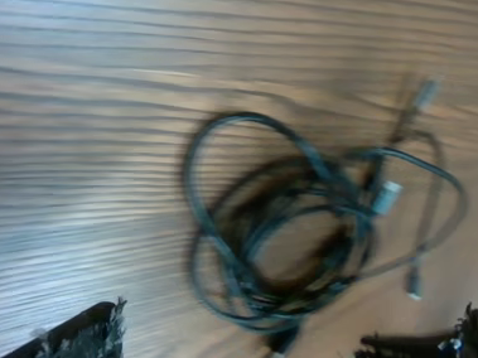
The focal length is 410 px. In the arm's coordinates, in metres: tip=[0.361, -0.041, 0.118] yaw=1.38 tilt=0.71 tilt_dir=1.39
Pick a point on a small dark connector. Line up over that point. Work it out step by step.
Small dark connector: at (283, 339)
Going straight down, the gripper lands at: (107, 159)
Gap right in the image ≈ 0.102 m
Gap up in the image ≈ -0.182 m
Image right, in the arm's axes = (cos(yaw), sin(yaw)) = (cos(1.38), sin(1.38)) = (0.190, 0.982)
Image up, in the arm's axes = (-sin(yaw), cos(yaw)) = (-0.982, 0.190)
Move = gap right × image right + gap up × image up = 0.102 × (0.190, 0.982) + (-0.182) × (-0.982, 0.190) = (0.198, 0.066) m
Goal = tip + move = (0.361, -0.041) + (0.198, 0.066) = (0.559, 0.025) m
Length of the move = √(0.198² + 0.066²) = 0.209 m
Already lined up (within 0.02 m)? 0.209 ≥ 0.02, so no
